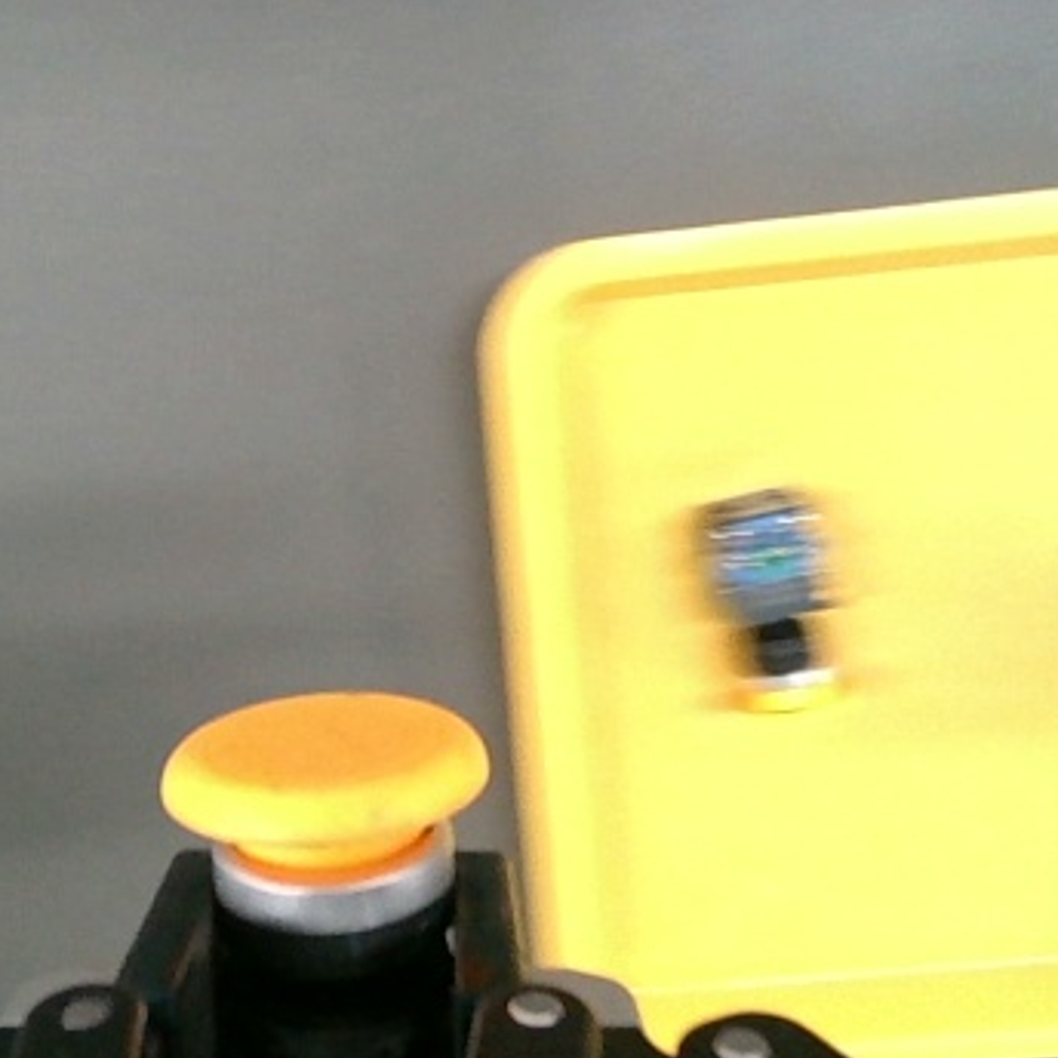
After a vertical flip (top swapped with bottom), which half of the image would the yellow-capped button at pixel x=312, y=782 be in, left or right?
left
To move the yellow tray at pixel x=1038, y=404 closer to the middle of the picture, which way would it have to go, left or right?
left
